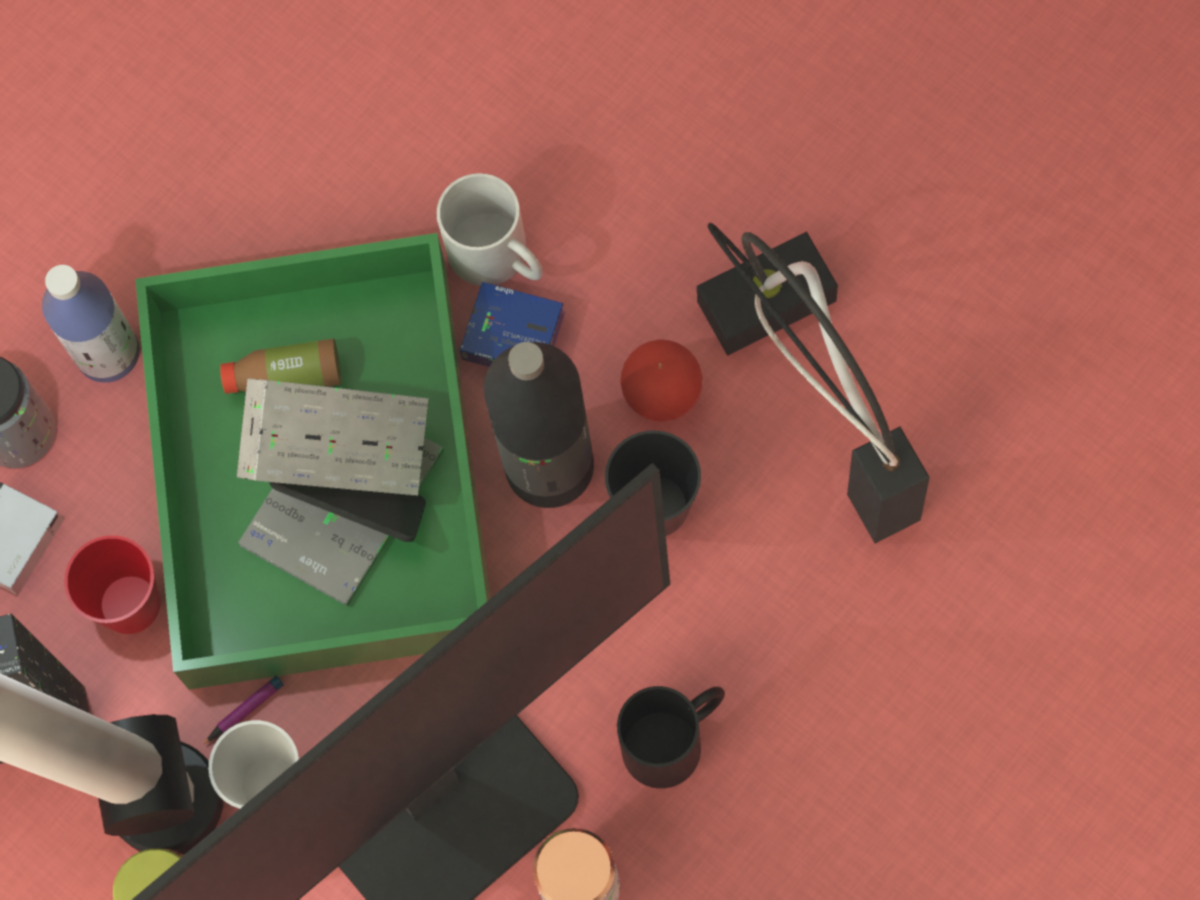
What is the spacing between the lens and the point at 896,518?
2639mm

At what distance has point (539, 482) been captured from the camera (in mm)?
2638

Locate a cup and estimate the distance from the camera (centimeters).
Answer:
(113,584), 271.3 centimeters

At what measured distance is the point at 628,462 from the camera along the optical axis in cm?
266.9

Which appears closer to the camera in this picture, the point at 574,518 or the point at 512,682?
the point at 512,682

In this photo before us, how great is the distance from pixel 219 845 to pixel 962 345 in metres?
0.97

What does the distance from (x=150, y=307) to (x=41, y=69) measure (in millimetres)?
327

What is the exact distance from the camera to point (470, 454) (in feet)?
8.95

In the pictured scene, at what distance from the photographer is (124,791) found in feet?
8.01

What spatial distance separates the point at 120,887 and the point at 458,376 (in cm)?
59.1

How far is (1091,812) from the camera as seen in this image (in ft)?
8.53

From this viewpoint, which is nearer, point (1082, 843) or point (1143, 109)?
point (1082, 843)

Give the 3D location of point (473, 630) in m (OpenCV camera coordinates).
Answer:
(-0.100, 0.143, 2.203)

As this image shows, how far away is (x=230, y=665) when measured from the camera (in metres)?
2.62

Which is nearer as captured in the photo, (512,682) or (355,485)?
(512,682)

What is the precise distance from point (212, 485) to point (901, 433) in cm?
68.3

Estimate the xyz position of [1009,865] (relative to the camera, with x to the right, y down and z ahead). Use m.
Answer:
(0.381, 0.386, 2.590)

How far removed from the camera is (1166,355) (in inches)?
107.68
